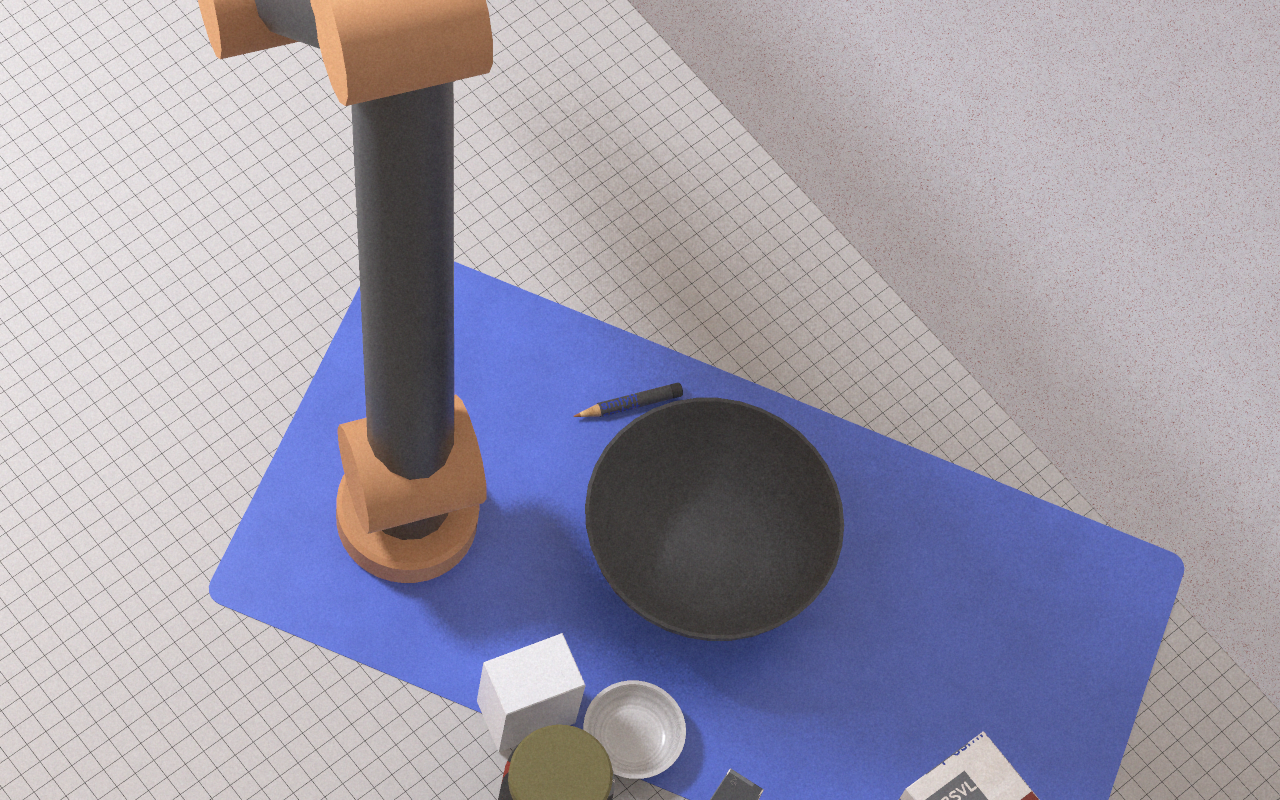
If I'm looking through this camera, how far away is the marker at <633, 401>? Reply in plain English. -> 2.24 metres from the camera.
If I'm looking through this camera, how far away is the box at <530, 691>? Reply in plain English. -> Around 2.05 metres.
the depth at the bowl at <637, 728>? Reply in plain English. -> About 2.13 metres.
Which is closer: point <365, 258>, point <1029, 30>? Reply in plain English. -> The nearer one is point <365, 258>.
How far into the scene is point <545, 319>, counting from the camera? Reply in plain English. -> Roughly 2.27 metres.
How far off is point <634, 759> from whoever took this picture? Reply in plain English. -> Roughly 2.12 metres from the viewpoint.
